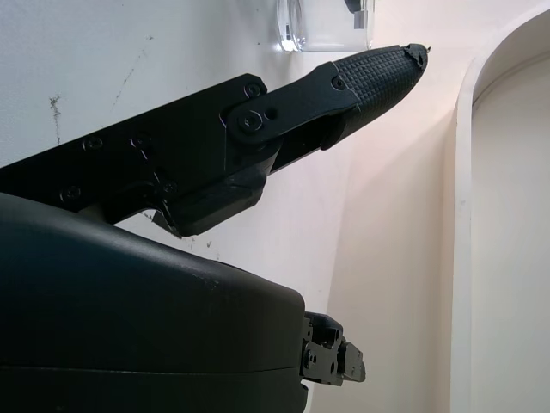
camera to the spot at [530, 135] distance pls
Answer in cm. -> 73.3cm
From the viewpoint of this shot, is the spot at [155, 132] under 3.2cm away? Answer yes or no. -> no
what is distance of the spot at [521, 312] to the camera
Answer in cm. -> 63.5cm
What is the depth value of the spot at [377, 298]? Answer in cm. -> 67.8cm
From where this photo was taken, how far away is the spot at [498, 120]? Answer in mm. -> 759mm
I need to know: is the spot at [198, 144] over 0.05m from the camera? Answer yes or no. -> yes
